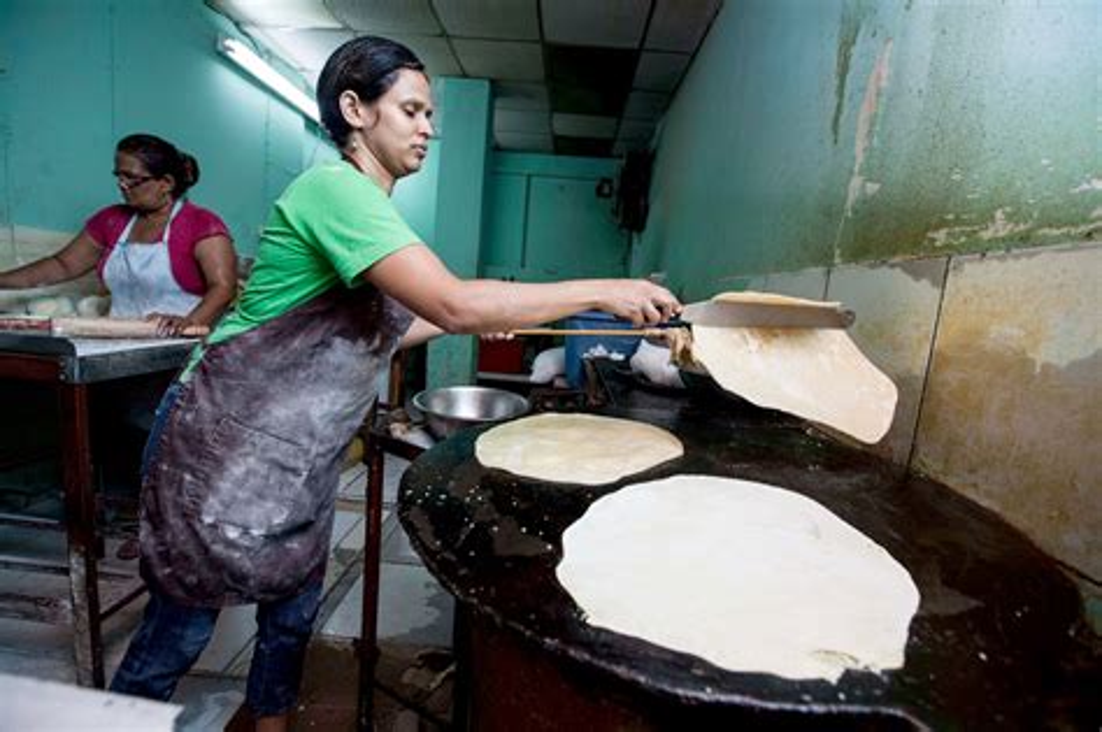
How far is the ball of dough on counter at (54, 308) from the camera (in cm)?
239.1
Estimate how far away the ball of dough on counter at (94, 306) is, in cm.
257.7
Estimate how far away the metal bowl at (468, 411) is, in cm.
180.8
